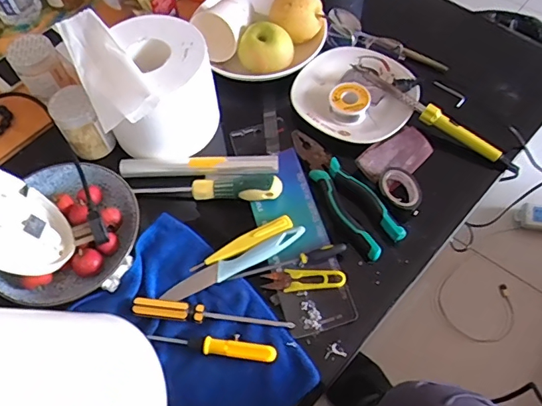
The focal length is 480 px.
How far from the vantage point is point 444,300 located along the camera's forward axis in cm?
93.0

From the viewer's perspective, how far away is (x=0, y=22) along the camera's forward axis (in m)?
0.733

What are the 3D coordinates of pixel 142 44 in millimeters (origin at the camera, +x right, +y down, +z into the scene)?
(-150, -184, 552)

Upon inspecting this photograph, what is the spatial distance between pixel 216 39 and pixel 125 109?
0.654 feet

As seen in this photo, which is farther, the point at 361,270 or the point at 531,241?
the point at 531,241

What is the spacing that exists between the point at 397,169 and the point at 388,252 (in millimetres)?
103

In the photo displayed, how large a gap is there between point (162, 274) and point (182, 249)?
0.038 meters

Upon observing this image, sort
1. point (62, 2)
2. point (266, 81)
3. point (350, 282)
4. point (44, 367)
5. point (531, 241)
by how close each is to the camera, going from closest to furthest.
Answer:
point (44, 367)
point (350, 282)
point (266, 81)
point (62, 2)
point (531, 241)

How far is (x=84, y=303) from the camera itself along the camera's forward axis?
51.3 centimetres

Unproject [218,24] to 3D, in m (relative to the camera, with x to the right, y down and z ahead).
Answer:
(-0.069, -0.234, 0.621)

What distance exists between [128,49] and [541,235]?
884 millimetres

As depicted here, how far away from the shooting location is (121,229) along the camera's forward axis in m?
0.552

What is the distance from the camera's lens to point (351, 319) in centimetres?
50.9

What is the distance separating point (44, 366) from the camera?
0.941 feet

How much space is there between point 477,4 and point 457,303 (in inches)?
39.53

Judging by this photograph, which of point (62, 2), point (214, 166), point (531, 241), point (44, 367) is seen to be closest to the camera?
point (44, 367)

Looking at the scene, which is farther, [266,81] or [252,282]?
[266,81]

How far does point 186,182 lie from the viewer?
59.2 cm

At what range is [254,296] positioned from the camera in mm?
527

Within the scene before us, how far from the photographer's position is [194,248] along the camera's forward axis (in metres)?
0.554

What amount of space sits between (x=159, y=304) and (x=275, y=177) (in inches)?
7.78

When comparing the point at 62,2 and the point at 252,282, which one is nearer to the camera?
the point at 252,282

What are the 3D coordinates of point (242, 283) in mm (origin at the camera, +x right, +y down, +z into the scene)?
(-32, 90, 533)
